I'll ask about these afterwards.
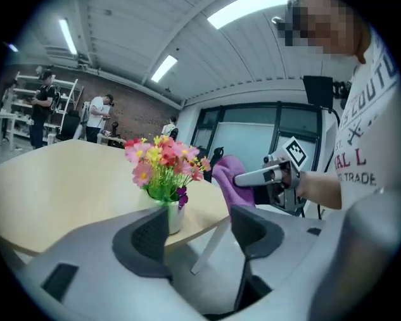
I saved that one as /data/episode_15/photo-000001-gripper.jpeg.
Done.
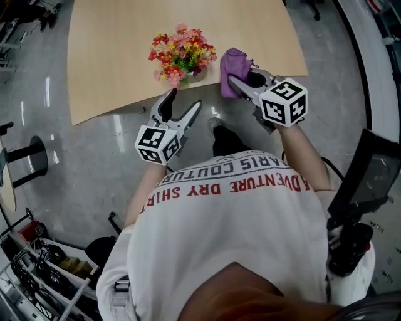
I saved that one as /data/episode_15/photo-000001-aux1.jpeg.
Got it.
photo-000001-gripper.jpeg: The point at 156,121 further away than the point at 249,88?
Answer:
yes
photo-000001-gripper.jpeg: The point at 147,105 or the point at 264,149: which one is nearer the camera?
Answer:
point at 264,149
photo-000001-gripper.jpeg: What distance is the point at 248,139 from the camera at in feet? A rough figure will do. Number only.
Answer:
7
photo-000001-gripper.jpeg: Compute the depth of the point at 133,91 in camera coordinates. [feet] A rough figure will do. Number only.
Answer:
9
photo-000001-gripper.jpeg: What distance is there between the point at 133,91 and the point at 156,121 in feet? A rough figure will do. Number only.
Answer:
5
